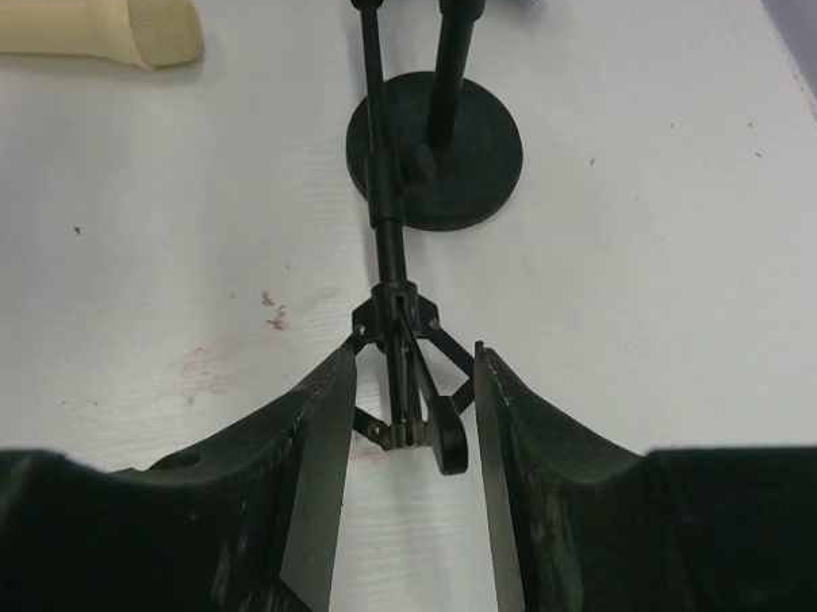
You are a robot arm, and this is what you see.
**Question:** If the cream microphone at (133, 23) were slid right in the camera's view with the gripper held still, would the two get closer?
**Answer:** yes

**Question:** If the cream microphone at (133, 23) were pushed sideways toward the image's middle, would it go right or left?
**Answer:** right

